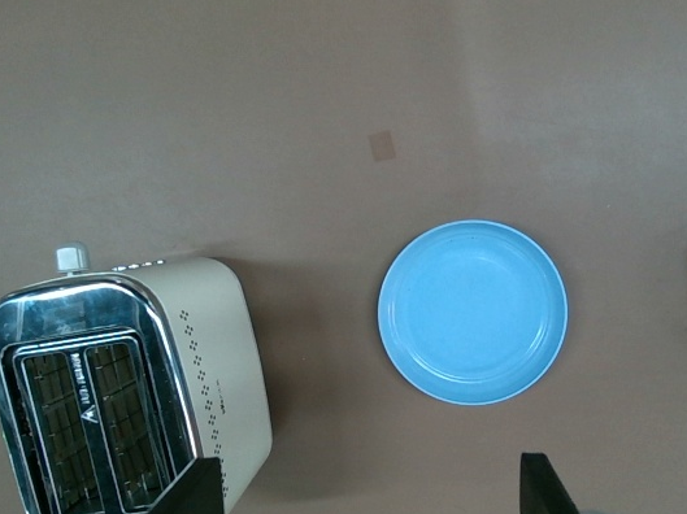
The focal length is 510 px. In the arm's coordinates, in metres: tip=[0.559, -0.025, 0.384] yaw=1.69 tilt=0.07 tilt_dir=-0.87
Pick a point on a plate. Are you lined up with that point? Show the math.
Plate: at (473, 296)
Going straight down, the gripper lands at: (418, 288)
Error right in the picture ≈ 0.060 m
Error up in the picture ≈ -0.010 m
Picture right, in the arm's axes = (cos(yaw), sin(yaw)) = (cos(1.69), sin(1.69)) = (-0.119, 0.993)
Picture up, in the arm's axes = (-sin(yaw), cos(yaw)) = (-0.993, -0.119)
Move = error right × picture right + error up × picture up = 0.060 × (-0.119, 0.993) + (-0.010) × (-0.993, -0.119) = (0.003, 0.061) m
Target = tip + move = (0.559, -0.025) + (0.003, 0.061) = (0.562, 0.036) m
Length of the move = √(0.003² + 0.061²) = 0.061 m
Lined up (within 0.02 m)? 0.061 ≥ 0.02, so no
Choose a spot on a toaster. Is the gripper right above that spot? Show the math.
Toaster: at (126, 377)
Going straight down, the gripper lands at: (418, 288)
Error right in the picture ≈ -0.237 m
Error up in the picture ≈ -0.050 m
Picture right, in the arm's axes = (cos(yaw), sin(yaw)) = (cos(1.69), sin(1.69)) = (-0.119, 0.993)
Picture up, in the arm's axes = (-sin(yaw), cos(yaw)) = (-0.993, -0.119)
Move = error right × picture right + error up × picture up = -0.237 × (-0.119, 0.993) + (-0.050) × (-0.993, -0.119) = (0.078, -0.229) m
Target = tip + move = (0.559, -0.025) + (0.078, -0.229) = (0.637, -0.254) m
Length of the move = √(0.078² + (-0.229)²) = 0.242 m
Lined up (within 0.02 m)? 0.242 ≥ 0.02, so no
